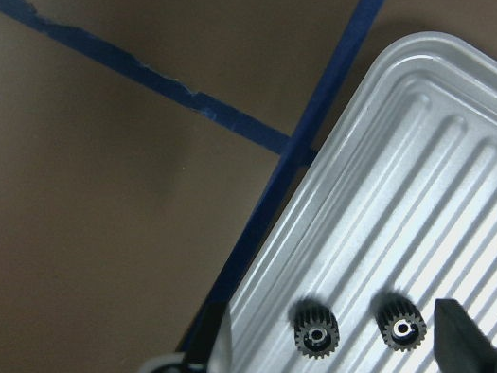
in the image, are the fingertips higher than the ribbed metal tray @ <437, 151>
no

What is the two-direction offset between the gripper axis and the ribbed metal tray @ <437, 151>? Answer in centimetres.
right 5.3 centimetres and up 5.6 centimetres

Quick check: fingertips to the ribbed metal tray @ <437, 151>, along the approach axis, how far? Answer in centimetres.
approximately 5.3 centimetres

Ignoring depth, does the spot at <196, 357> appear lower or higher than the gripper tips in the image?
lower

